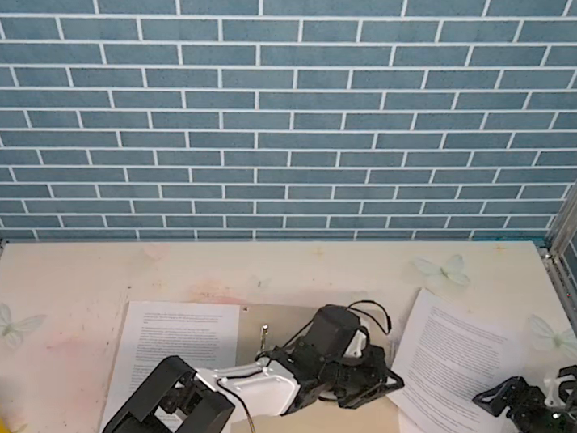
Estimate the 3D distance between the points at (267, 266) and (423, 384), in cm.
38.4
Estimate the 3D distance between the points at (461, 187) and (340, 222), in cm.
24.6
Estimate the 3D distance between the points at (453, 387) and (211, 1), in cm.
74.0
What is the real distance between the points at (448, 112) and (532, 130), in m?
0.170
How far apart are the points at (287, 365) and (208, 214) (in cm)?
52.2
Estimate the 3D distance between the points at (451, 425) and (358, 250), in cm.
42.8
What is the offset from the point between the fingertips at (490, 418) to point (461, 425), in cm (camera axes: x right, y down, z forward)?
-2.6, 2.2, 5.7
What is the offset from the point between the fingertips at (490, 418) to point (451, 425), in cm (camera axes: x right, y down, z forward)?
-4.2, 2.2, 5.7
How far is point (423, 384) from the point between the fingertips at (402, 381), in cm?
8.1
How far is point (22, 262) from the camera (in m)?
1.219
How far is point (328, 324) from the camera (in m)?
0.807
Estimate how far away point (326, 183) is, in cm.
116.2
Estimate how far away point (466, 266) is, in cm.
122.4
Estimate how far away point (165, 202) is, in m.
1.205
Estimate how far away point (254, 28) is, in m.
0.925
